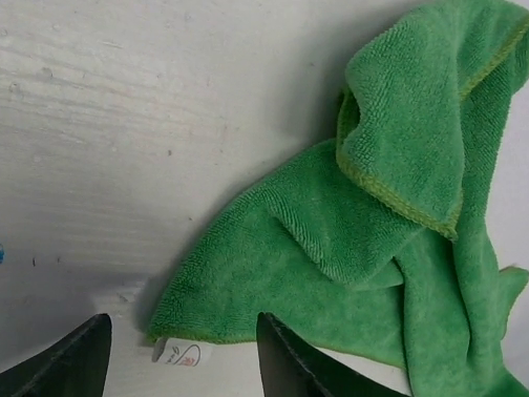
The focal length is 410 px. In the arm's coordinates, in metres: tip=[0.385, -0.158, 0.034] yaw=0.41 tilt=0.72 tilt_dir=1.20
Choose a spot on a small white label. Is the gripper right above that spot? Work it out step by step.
Small white label: pixel (183, 355)
Going straight down, the gripper lands at: (159, 297)
Gap right in the image: about 0.010 m
Gap up in the image: about -0.032 m
Image right, in the arm's axes = (cos(yaw), sin(yaw)) = (cos(0.41), sin(0.41)) = (0.917, 0.399)
Image up, in the arm's axes = (-sin(yaw), cos(yaw)) = (-0.399, 0.917)
Move = gap right * image right + gap up * image up = 0.010 * (0.917, 0.399) + (-0.032) * (-0.399, 0.917) = (0.022, -0.025) m
New position = tip + move = (0.385, -0.158) + (0.022, -0.025) = (0.407, -0.183) m
Distance to move = sqrt(0.022^2 + (-0.025)^2) = 0.033 m
Lined up (within 0.02 m)? 0.033 >= 0.02, so no
